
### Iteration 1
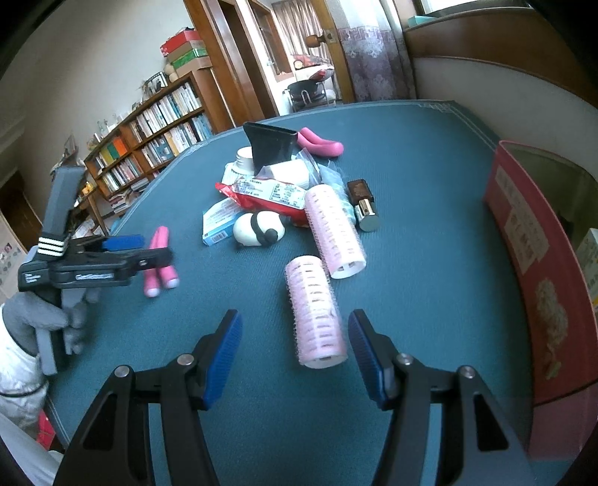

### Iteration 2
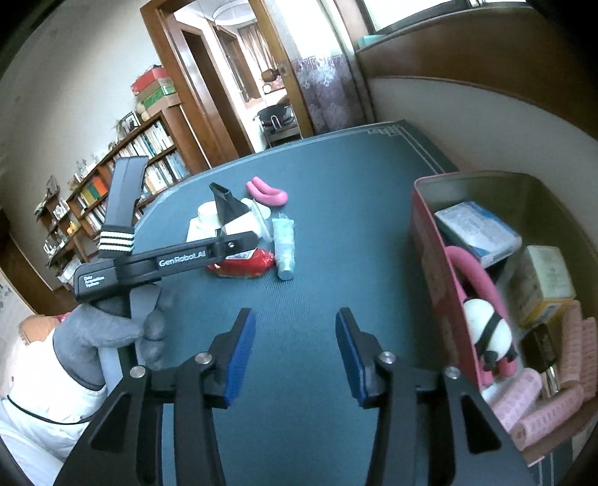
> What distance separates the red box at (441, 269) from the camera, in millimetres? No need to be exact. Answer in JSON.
{"answer_mm": 133}
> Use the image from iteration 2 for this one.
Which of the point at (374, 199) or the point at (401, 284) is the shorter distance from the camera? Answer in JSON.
{"answer": "point at (401, 284)"}
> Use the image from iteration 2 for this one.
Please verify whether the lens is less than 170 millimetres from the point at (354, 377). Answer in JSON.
{"answer": true}
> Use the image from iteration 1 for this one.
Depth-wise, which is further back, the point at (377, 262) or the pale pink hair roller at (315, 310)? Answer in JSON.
{"answer": "point at (377, 262)"}
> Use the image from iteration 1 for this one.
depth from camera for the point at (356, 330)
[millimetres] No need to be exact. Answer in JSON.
{"answer_mm": 98}
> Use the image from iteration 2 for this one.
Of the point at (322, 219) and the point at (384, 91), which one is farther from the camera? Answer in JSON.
{"answer": "point at (384, 91)"}
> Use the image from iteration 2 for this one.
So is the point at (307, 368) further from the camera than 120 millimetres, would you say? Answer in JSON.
{"answer": true}
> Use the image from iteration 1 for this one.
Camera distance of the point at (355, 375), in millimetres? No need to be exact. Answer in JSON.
{"answer_mm": 114}
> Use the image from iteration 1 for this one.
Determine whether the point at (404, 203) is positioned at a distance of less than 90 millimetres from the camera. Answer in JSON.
{"answer": false}
